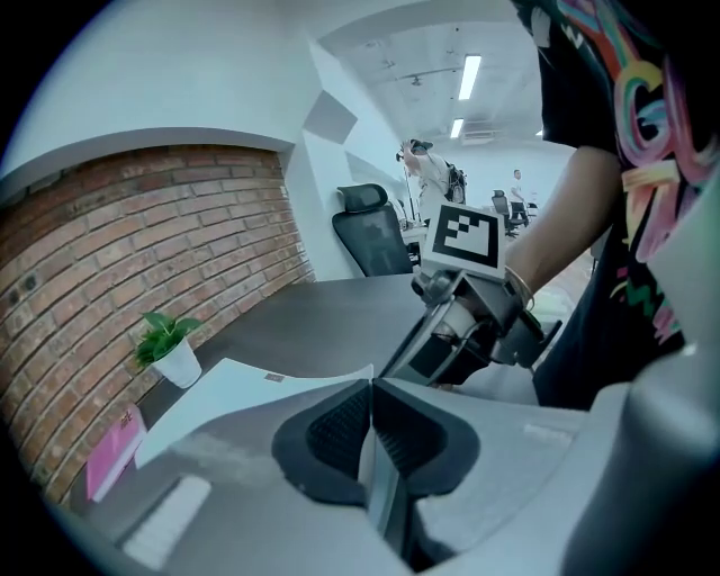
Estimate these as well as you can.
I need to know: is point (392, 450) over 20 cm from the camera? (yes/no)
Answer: no
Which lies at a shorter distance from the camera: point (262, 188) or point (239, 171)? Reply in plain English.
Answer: Closer: point (239, 171)
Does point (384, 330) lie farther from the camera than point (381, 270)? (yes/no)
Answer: no
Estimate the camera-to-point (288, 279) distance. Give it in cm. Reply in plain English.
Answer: Maybe 77.0 cm.
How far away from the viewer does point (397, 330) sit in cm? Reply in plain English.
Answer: Roughly 31.4 cm from the viewpoint.
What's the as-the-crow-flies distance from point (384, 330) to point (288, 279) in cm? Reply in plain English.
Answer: Best guess: 62.1 cm.
